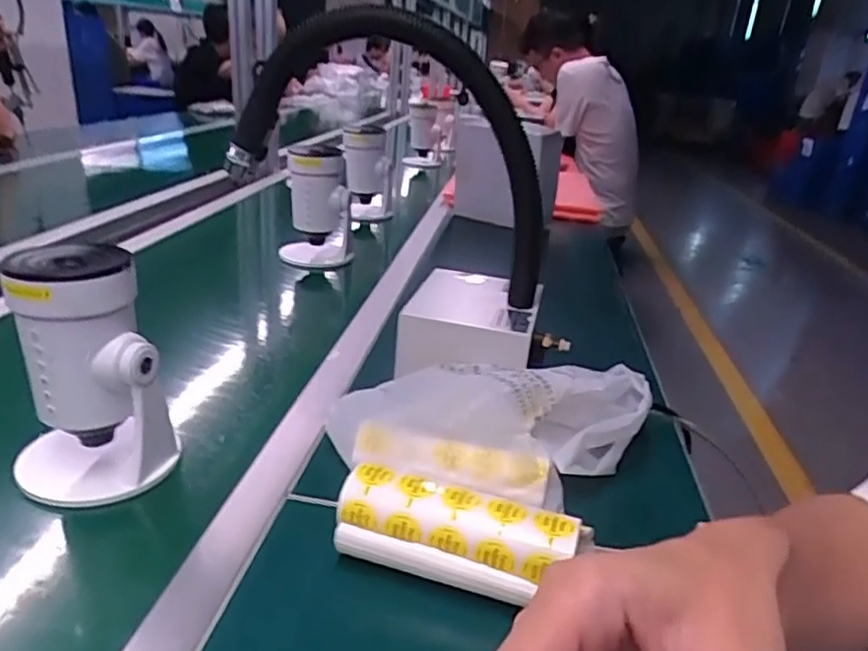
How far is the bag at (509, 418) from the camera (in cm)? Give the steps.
Endpoints: (326, 428), (641, 428)
Actual size ≈ 28.1 cm
Size in pixels = 641 - 326 = 315 px
Focal length ≈ 660 px
Distance = focal length × actual size / size in pixels = 660 × 28.1 / 315 = 58.9 cm
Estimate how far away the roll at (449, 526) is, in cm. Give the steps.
Endpoints: (345, 481), (595, 548)
Actual size ≈ 18.1 cm
Size in pixels = √((595 - 345)² + (548 - 481)²) = 259 px
Distance = focal length × actual size / size in pixels = 660 × 18.1 / 259 = 46.1 cm
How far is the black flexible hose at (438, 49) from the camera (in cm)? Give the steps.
Endpoints: (244, 106), (543, 247)
Actual size ≈ 32.4 cm
Size in pixels = √((543 - 244)² + (247 - 106)²) = 331 px
Distance = focal length × actual size / size in pixels = 660 × 32.4 / 331 = 64.6 cm
